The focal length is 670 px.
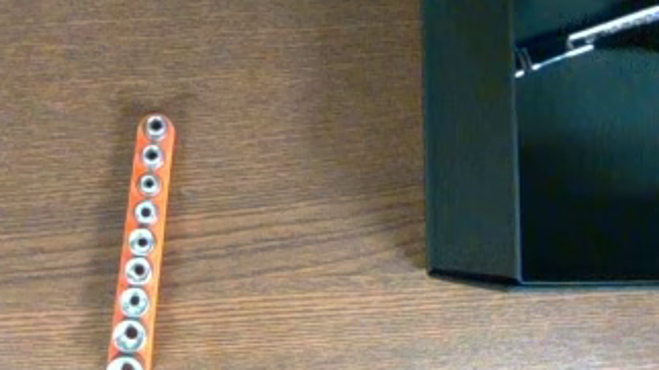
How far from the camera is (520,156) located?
329mm

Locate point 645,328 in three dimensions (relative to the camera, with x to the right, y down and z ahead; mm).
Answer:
(146, 67, 335)

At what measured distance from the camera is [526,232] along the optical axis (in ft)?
1.071

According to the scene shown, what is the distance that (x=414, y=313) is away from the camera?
1.033 ft

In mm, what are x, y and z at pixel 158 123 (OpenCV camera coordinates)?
(-76, -27, 287)

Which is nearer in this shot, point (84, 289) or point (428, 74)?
point (84, 289)

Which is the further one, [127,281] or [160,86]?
[160,86]

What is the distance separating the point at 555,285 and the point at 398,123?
0.110 meters

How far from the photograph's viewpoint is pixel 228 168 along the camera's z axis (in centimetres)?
30.4

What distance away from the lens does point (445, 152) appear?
29.9 cm

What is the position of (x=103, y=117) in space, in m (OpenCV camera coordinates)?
(-0.104, -0.031, 0.295)

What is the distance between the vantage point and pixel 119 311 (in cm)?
27.0

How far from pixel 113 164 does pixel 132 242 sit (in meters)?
0.042

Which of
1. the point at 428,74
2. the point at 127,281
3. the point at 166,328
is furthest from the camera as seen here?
the point at 428,74

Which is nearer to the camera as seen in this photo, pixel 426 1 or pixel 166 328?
pixel 166 328

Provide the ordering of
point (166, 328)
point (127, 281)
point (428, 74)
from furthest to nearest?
point (428, 74)
point (166, 328)
point (127, 281)

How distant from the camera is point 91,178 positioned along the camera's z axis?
11.47 inches

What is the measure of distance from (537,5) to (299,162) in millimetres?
138

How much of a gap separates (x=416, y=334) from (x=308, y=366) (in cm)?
5.2

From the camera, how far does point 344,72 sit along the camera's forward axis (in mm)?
318

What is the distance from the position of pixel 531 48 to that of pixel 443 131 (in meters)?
0.070

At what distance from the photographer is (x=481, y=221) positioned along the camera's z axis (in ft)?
0.874

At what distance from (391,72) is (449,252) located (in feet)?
0.293
